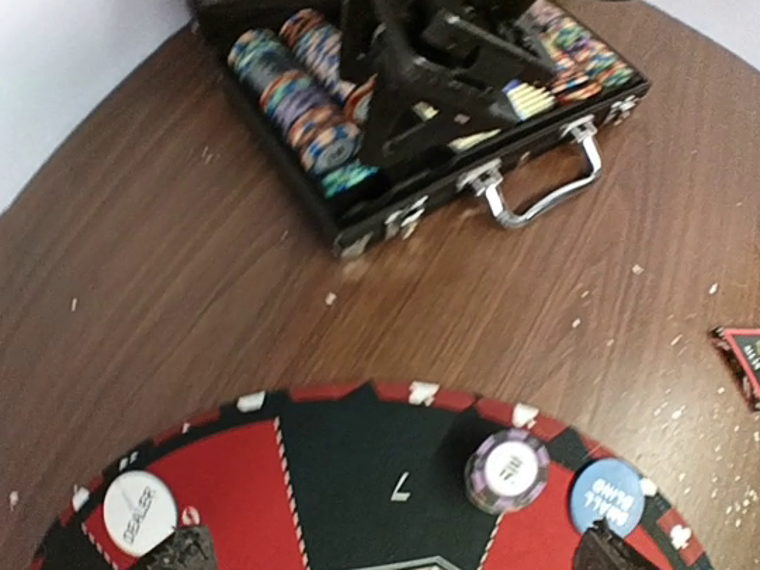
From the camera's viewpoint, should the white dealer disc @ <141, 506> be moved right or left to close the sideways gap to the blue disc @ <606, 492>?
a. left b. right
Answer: b
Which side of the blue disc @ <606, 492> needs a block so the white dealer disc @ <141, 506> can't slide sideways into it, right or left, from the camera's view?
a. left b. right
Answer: a
